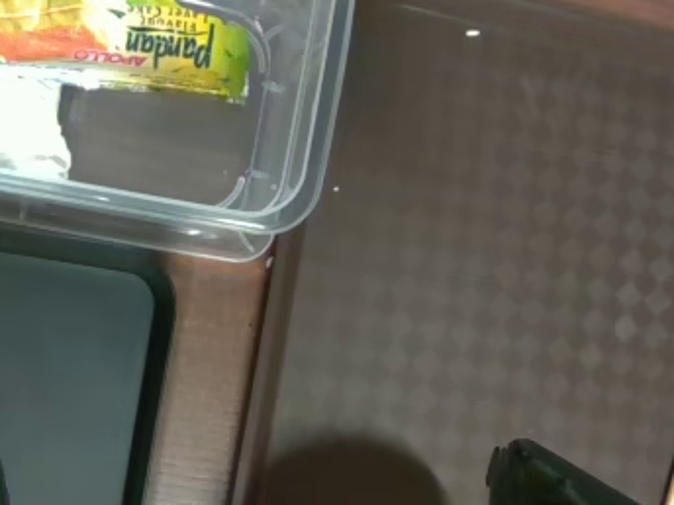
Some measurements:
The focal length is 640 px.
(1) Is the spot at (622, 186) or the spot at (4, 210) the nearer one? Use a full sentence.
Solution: Of the spot at (622, 186) and the spot at (4, 210), the one in front from the camera's view is the spot at (4, 210).
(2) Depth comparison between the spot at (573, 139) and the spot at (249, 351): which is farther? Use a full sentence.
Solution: Of the spot at (573, 139) and the spot at (249, 351), the camera is farther from the spot at (573, 139).
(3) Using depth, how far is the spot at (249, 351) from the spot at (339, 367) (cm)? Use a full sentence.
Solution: A straight line from the spot at (249, 351) to the spot at (339, 367) would be 4.6 cm long.
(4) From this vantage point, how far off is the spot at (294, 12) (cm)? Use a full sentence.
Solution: The spot at (294, 12) appears at a camera distance of 32.1 cm.
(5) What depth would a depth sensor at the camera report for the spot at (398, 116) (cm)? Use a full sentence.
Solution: Along the camera's viewing axis, the spot at (398, 116) is 34.2 cm out.
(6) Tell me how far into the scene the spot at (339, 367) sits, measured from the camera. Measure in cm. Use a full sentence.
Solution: The distance from the camera to the spot at (339, 367) is 32.1 cm.
